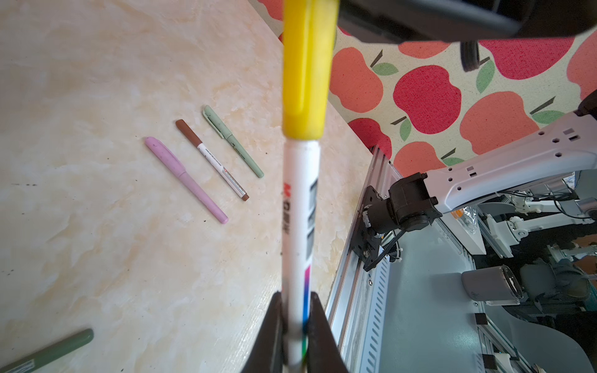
Tell me: the white-and-yellow pen at (298, 210) or the spot at (189, 88), which is nearer the camera? The white-and-yellow pen at (298, 210) is nearer the lens.
Tell me the distance from the camera to the yellow pen cap at (307, 71). Round it. 4 centimeters from the camera.
please estimate depth for the spot at (132, 291)
Round it. It's roughly 20 centimeters from the lens.
